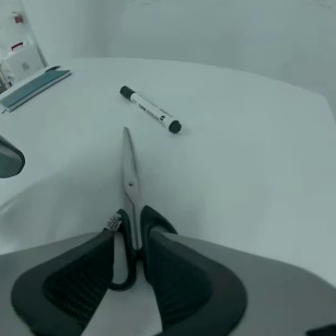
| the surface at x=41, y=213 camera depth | 13 cm |
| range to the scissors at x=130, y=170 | 16 cm |
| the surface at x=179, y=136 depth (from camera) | 20 cm |
